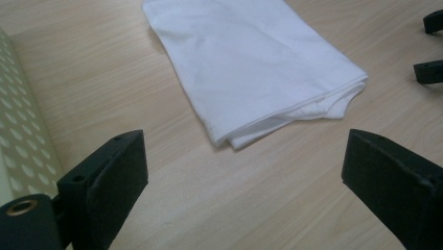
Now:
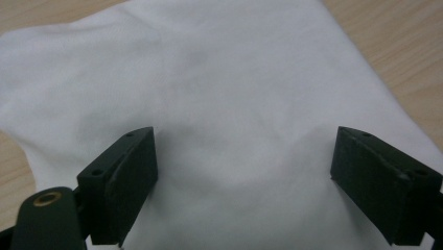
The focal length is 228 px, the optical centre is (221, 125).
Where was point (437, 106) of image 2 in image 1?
[320, 27]
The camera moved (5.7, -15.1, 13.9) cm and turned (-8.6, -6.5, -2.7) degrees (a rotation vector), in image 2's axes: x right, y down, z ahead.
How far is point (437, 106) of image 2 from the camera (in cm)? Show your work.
Same point in image 1: (320, 27)
Lens distortion: small
Without the rotation = (320, 27) rotated by (8.6, 6.5, 2.7) degrees = (369, -18)
Parallax in y = -18 − 106 = -124 px
Pixels from centre = -18 − 125 = -143 px
Depth = (focal length × move down − pixels from centre × move ahead) / parallax = (228 × (-15.1) − (-143) × 13.9) / (-124) = (-3442.8 − (-1987.7)) / (-124) = -1455.1 / (-124) = 11.7 cm
